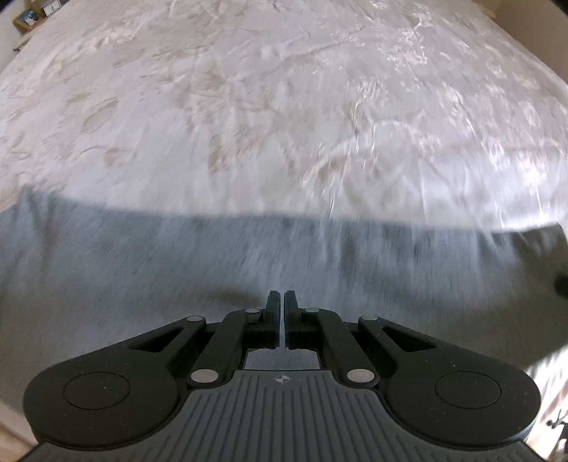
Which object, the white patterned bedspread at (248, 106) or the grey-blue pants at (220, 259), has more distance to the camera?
white patterned bedspread
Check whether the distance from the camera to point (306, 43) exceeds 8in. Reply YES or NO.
YES
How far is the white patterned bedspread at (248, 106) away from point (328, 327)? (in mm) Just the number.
231
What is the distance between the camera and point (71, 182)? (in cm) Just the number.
20.6
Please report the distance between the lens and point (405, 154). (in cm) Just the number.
23.1
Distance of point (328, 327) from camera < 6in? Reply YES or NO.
YES
